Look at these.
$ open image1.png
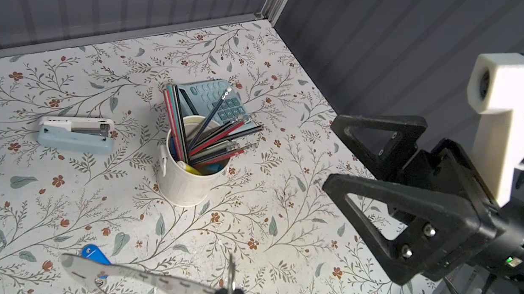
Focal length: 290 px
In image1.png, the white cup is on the left.
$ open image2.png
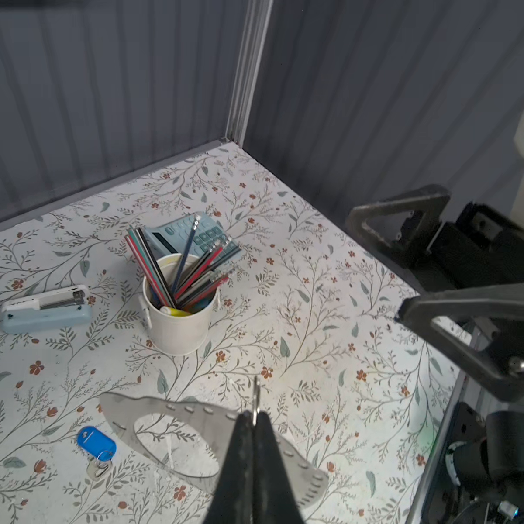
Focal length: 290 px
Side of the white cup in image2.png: left.
